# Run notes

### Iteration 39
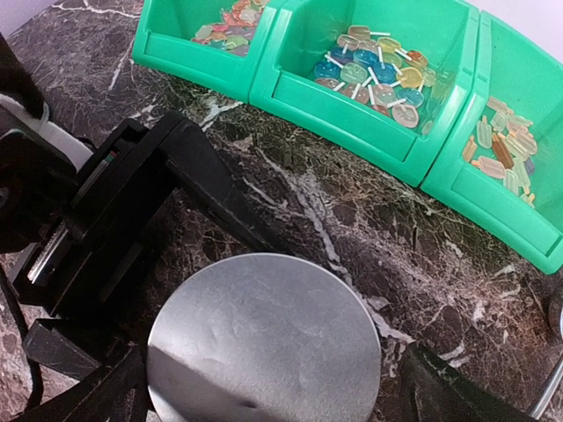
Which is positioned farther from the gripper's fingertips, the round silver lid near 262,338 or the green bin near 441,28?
The green bin

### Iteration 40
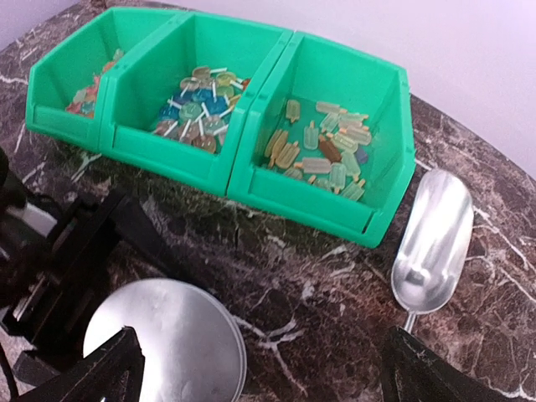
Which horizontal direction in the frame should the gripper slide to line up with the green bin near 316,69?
Right
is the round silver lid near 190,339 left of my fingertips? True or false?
True
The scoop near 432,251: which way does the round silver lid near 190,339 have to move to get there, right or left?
Right
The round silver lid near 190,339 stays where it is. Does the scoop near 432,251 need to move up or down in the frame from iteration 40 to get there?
Down
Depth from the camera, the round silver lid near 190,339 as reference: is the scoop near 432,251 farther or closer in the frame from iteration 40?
Farther
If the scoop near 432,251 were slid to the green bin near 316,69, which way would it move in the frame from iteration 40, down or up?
Up
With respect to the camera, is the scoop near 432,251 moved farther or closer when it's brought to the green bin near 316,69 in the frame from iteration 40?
Farther
